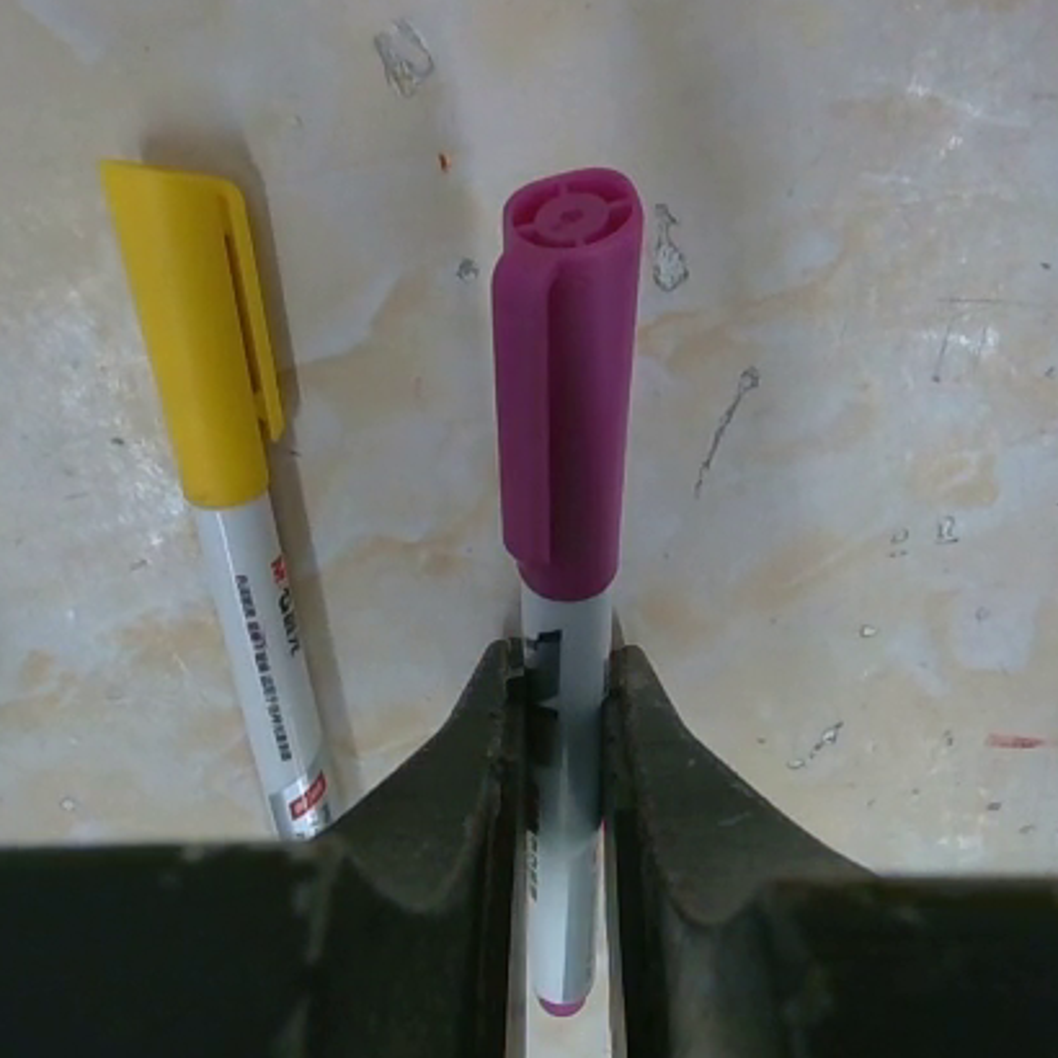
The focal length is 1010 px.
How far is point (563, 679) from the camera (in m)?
0.12
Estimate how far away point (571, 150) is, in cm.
12.0
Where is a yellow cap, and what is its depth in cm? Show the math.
Position in the image: (184, 230)
Endpoints: (168, 172), (251, 499)
Size in the image = √((251 - 168)² + (499 - 172)²) = 337 px
Real size ≈ 4.0 cm
Depth = focal length · real size / size in the image = 1010 · 4.0 / 337 = 12.0 cm
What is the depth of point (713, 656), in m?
0.15
